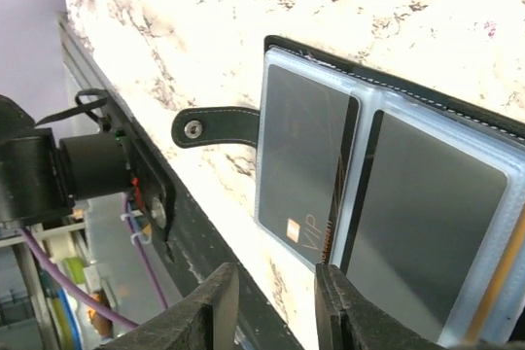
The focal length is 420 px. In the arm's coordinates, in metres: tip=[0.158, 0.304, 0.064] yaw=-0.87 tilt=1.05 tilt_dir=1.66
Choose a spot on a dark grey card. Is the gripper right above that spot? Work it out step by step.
Dark grey card: pixel (309, 112)
Spot straight below the gripper: (358, 245)
Gap right in the picture ≈ -0.030 m
Gap up in the picture ≈ 0.050 m
Picture right, in the arm's axes = (cos(yaw), sin(yaw)) = (cos(-0.87), sin(-0.87)) = (0.645, -0.764)
Picture up, in the arm's axes = (-sin(yaw), cos(yaw)) = (0.764, 0.645)
Move = gap right × picture right + gap up × picture up = -0.030 × (0.645, -0.764) + 0.050 × (0.764, 0.645) = (0.019, 0.055) m
Goal = tip + move = (0.158, 0.304) + (0.019, 0.055) = (0.177, 0.359) m
Length of the move = √(0.019² + 0.055²) = 0.058 m
Lined up (within 0.02 m)? 0.058 ≥ 0.02, so no
